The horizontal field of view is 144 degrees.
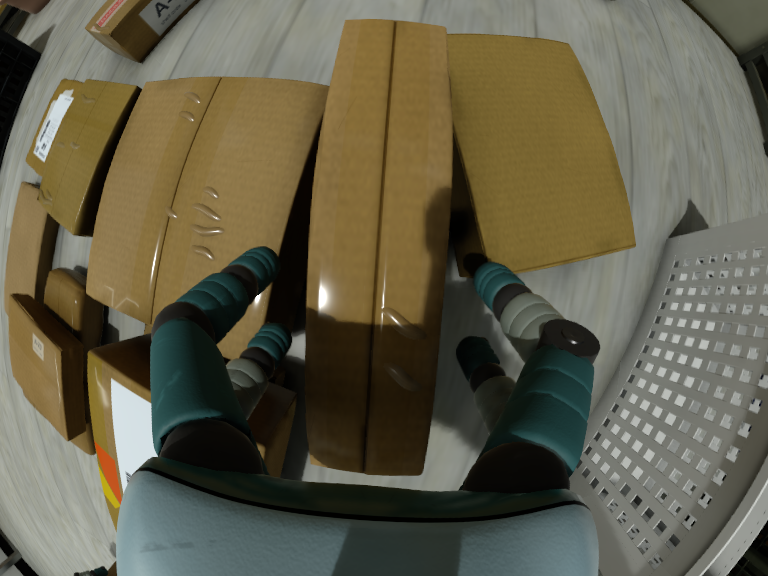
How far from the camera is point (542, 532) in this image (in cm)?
2.5

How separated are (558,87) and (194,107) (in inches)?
10.09

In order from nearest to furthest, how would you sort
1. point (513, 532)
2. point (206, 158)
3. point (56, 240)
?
1. point (513, 532)
2. point (206, 158)
3. point (56, 240)

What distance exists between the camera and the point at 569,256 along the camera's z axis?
0.171 metres

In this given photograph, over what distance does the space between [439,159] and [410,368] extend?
0.254ft

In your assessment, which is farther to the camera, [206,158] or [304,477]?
[304,477]

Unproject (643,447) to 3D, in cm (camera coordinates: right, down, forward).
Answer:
(21.6, 13.3, 16.5)

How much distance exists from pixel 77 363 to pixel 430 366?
32.1 cm

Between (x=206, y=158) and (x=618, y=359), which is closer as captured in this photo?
(x=206, y=158)

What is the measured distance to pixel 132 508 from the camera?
0.073 feet

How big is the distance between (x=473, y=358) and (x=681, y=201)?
38.2cm

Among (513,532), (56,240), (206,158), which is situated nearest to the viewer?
(513,532)

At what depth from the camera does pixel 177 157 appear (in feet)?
0.507

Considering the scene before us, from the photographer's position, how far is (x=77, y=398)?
181 mm

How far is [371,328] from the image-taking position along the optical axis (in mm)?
109

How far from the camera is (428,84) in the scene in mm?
103

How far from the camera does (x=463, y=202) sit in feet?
0.614

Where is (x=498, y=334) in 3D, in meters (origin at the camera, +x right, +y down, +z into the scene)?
(0.097, 0.039, 0.246)

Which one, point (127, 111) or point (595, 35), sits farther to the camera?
point (595, 35)

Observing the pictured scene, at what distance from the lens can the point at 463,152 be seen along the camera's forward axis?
16.6 cm

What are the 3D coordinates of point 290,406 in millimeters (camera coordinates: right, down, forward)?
(-63, 80, 190)

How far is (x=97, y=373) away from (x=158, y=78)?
317 mm

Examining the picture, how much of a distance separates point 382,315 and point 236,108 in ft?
0.524
